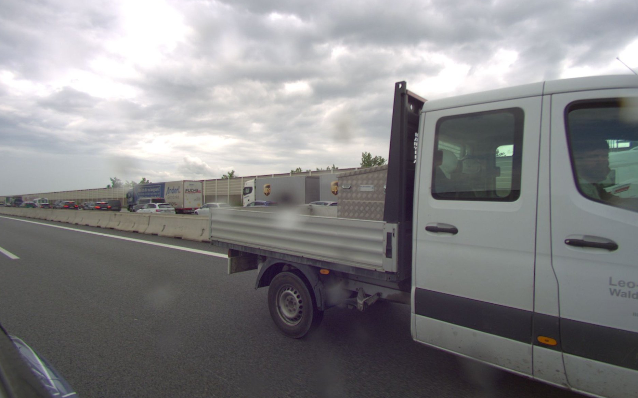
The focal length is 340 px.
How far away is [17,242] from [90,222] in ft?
24.5

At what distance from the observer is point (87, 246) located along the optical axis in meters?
11.4

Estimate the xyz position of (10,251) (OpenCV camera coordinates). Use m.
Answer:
(-9.44, 1.57, 10.28)

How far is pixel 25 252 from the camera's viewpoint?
10146mm

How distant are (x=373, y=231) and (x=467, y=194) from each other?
0.81 meters

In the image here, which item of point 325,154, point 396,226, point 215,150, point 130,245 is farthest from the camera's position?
point 130,245

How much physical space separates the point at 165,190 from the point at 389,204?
44.0 m

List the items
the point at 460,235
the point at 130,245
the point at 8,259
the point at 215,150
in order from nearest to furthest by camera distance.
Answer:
the point at 460,235, the point at 215,150, the point at 8,259, the point at 130,245

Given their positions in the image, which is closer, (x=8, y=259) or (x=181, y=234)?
(x=8, y=259)

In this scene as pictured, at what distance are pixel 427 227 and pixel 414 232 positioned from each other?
115 mm

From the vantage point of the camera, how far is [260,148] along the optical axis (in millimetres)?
4115

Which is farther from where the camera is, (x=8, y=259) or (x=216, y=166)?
(x=8, y=259)

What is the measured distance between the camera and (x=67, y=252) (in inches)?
391

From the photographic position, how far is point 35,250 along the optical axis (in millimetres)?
10567

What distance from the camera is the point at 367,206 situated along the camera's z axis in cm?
290

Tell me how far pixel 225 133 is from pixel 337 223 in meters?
1.94

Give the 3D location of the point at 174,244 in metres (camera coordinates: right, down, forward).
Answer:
(-4.96, 1.53, 11.67)

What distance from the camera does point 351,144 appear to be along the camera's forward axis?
325 centimetres

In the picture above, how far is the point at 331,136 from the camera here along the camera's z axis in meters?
3.40

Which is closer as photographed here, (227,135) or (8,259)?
(227,135)

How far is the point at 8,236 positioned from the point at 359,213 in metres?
18.8

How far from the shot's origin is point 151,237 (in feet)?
45.4

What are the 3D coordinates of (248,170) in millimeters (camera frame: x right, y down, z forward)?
(-864, -336, 4146)
